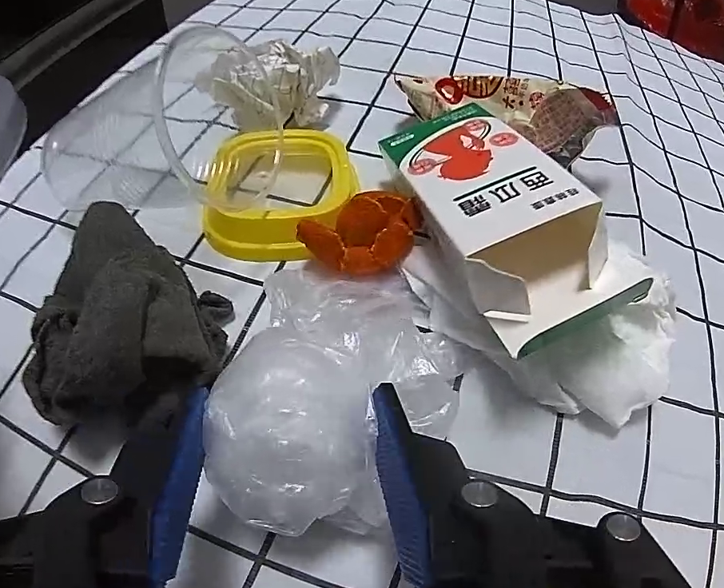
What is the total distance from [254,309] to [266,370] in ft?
0.207

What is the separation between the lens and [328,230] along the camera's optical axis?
0.576 ft

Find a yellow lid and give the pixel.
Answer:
(278, 198)

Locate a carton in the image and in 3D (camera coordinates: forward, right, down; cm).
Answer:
(502, 214), at (14.7, 4.4, -2.4)

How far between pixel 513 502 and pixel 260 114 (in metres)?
0.211

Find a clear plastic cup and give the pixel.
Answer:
[118, 126]

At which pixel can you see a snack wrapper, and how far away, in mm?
(510,94), 228 mm

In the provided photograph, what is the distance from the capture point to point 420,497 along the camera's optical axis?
0.080 meters

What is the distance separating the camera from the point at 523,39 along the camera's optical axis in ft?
1.155

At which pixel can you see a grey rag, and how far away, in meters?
(118, 318), 0.122 meters

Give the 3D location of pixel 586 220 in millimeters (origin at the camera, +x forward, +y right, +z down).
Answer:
(138, 69, -22)

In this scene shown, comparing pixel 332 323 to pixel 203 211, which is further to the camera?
pixel 203 211

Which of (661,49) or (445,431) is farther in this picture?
(661,49)

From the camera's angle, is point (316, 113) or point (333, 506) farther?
point (316, 113)

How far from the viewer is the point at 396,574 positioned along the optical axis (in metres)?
0.125

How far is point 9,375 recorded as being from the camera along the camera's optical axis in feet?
0.500

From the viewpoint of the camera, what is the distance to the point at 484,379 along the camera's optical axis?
0.167 m

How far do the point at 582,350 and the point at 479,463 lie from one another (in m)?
0.048

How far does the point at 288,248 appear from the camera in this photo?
192mm

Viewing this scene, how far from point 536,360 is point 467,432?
0.106 ft

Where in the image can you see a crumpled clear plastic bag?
(286, 446)

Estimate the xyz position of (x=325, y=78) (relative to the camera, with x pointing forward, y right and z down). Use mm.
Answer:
(243, -17, -114)

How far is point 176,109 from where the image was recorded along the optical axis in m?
0.264
